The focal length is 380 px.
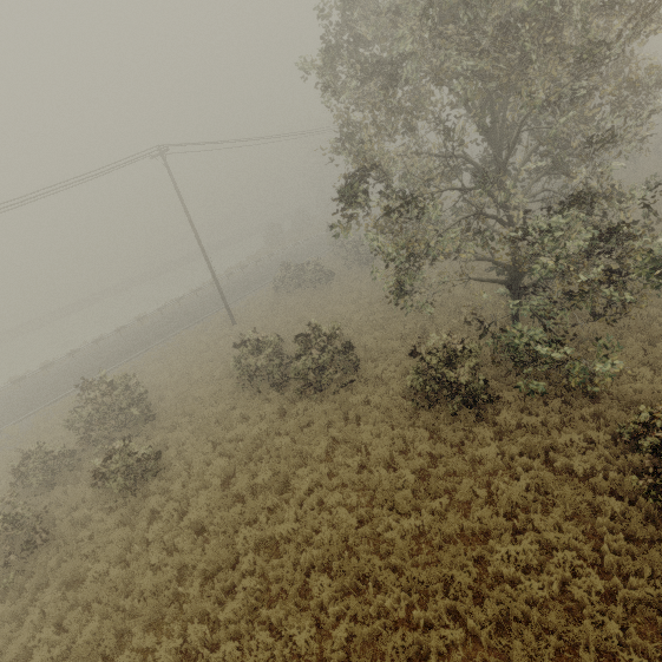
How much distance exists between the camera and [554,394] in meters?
11.9

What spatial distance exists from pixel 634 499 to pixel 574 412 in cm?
273

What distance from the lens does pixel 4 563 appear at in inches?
471

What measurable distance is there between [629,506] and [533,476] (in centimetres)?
190

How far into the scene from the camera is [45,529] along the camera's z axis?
12710 mm

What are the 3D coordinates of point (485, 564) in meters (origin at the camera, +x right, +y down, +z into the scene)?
(3.38, 5.12, 8.39)

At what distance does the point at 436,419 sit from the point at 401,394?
2023 mm

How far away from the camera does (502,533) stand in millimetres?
8708

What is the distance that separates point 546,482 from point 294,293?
23157 millimetres

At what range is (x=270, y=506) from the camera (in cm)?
1144

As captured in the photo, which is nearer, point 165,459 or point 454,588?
point 454,588

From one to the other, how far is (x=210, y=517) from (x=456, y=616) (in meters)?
7.55

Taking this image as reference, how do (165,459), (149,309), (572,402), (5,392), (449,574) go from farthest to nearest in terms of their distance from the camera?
1. (149,309)
2. (5,392)
3. (165,459)
4. (572,402)
5. (449,574)

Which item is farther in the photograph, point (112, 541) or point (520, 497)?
point (112, 541)

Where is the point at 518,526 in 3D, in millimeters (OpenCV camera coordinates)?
(4308, 4499, 8796)

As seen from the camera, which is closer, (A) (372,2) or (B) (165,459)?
(A) (372,2)

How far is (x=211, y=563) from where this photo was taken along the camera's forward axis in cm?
1000

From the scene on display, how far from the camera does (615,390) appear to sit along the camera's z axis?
36.4ft

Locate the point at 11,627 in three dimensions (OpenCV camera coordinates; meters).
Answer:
(-8.77, 8.11, 10.41)

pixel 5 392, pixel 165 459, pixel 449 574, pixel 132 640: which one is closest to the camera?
pixel 449 574
